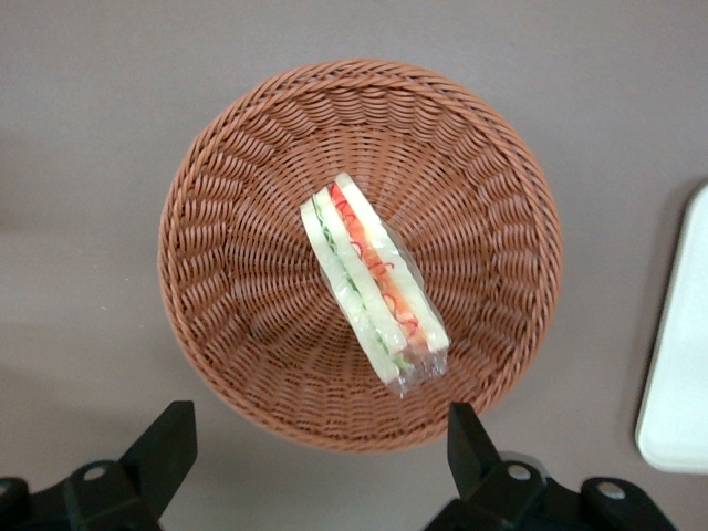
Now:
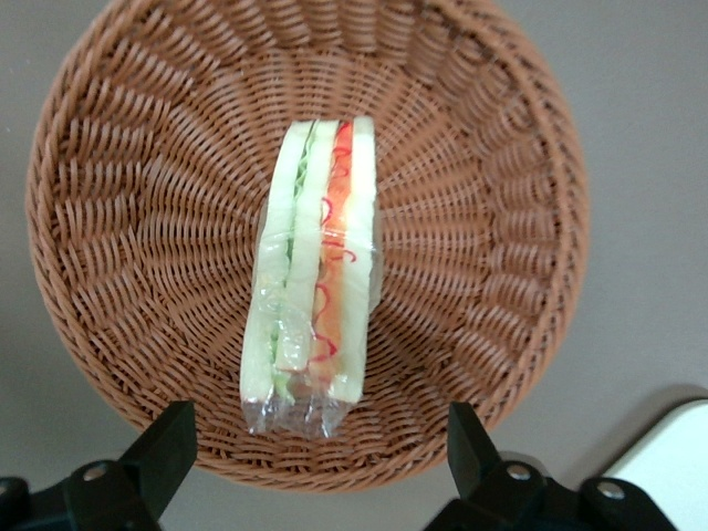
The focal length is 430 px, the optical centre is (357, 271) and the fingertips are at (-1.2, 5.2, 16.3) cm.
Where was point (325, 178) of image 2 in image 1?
[344, 230]
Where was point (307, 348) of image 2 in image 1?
[401, 333]
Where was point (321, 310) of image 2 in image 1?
[394, 307]
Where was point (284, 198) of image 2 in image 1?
[329, 257]
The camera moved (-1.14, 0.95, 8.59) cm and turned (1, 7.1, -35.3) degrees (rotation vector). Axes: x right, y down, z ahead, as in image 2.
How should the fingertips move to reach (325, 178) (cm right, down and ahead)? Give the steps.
Match in image 1: (344, 230)
Lens distortion: small
Without the rotation = (344, 230) rotated by (-1, -7.1, 35.3) degrees = (318, 221)
Parallax in y = 221 - 178 = 43 px
Pixels from centre = 221 - 271 = -50 px
Depth = (focal length · move down - pixels from centre · move ahead) / parallax = (430 · 0.95 - (-50) · 8.59) / 43 = (408.5 - (-429.5)) / 43 = 838 / 43 = 19.5 cm
Right of the camera = (x - centre x) · depth / focal length = (325 - 357) · 19.5 / 430 = -1.5 cm
Down from the camera = (y - centre y) · depth / focal length = (178 - 271) · 19.5 / 430 = -4.2 cm
Offset = (right, down, depth) - fingertips = (-1.5, -4.2, 19.5) - (-1.2, 5.2, 16.3) = (-0.3, -9.4, 3.2) cm
Would closing now pinch that exact spot? no
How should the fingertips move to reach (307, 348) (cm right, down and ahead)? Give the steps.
Match in image 1: (401, 333)
Lens distortion: small
Without the rotation = (401, 333) rotated by (-1, -7.1, 35.3) degrees = (305, 338)
Parallax in y = 338 - 348 = -10 px
Pixels from centre = 338 - 271 = 67 px
Depth = (focal length · move down - pixels from centre · move ahead) / parallax = (430 · 0.95 - 67 · 8.59) / (-10) = (408.5 - 575.53) / (-10) = -167.03 / (-10) = 16.7 cm
Right of the camera = (x - centre x) · depth / focal length = (307 - 357) · 16.7 / 430 = -1.9 cm
Down from the camera = (y - centre y) · depth / focal length = (348 - 271) · 16.7 / 430 = 3.0 cm
Offset = (right, down, depth) - fingertips = (-1.9, 3.0, 16.7) - (-1.2, 5.2, 16.3) = (-0.7, -2.2, 0.4) cm
Would closing now pinch that exact spot? no
